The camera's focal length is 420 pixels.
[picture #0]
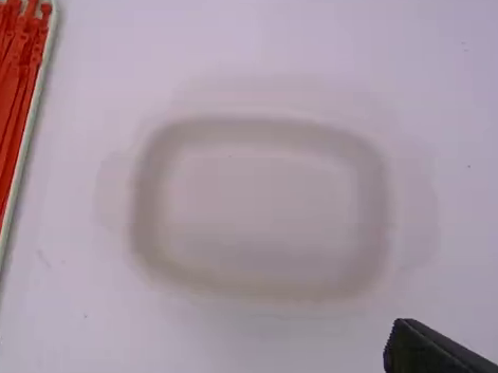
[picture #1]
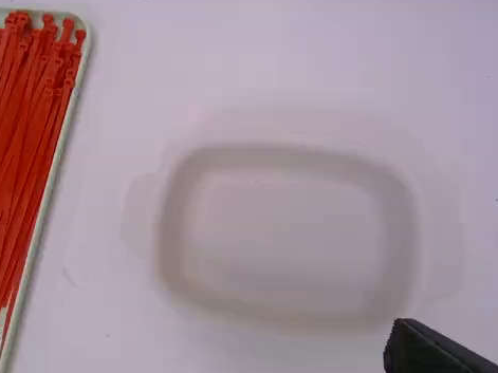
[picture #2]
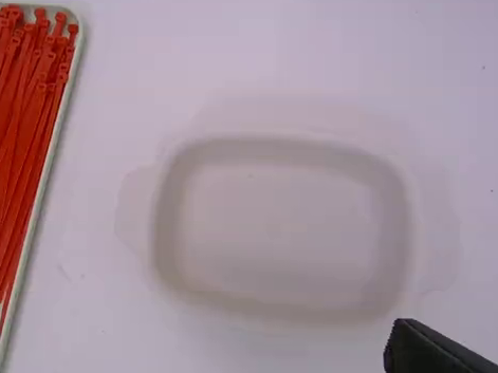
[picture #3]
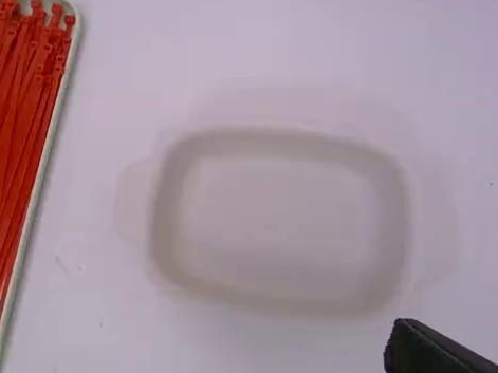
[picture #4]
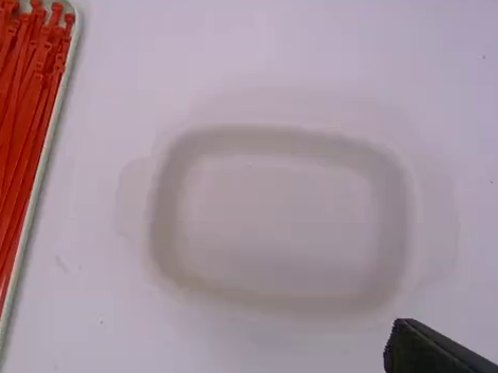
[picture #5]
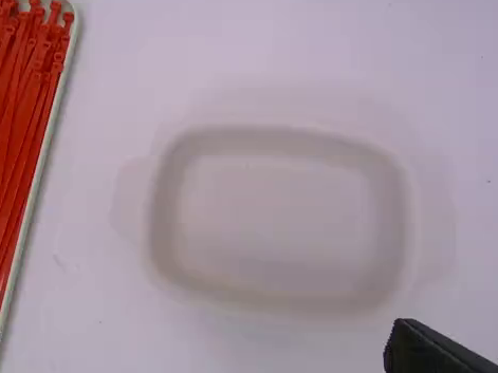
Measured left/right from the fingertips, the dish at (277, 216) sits 68 millimeters to the right.
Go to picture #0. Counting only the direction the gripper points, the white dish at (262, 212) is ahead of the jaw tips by 220 millimeters.
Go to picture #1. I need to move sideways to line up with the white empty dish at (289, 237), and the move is 78 millimeters to the right.
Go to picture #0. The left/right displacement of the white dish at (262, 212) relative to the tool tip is 56 millimeters to the right.
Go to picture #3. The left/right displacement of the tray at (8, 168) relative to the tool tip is 162 millimeters to the left.
